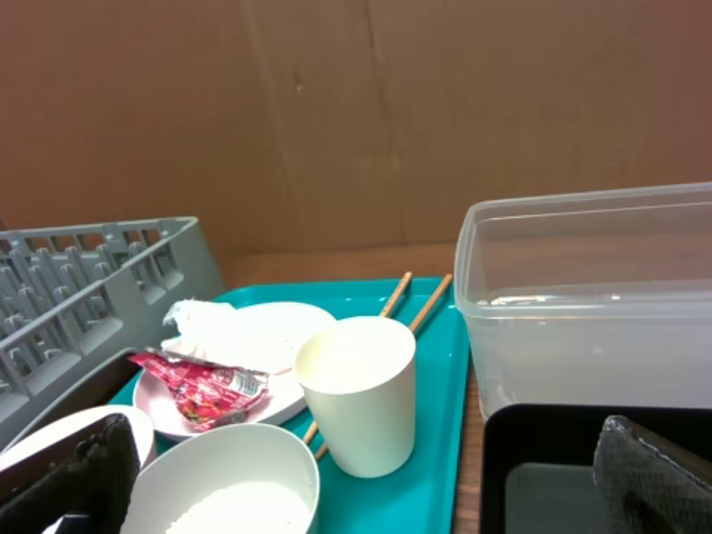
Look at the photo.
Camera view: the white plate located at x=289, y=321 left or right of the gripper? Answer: Left.
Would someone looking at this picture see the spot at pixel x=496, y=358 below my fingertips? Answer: No.
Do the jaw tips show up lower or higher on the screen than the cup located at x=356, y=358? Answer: Lower.
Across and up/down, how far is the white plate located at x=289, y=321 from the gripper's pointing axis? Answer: Left by 3.0 in, down by 7.2 in.
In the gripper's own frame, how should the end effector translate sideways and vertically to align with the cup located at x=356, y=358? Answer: Left by 0.2 in, down by 5.1 in.
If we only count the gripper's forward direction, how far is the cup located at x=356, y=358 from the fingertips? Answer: 8.2 in.
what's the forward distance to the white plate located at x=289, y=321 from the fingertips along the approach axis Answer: 13.7 in.
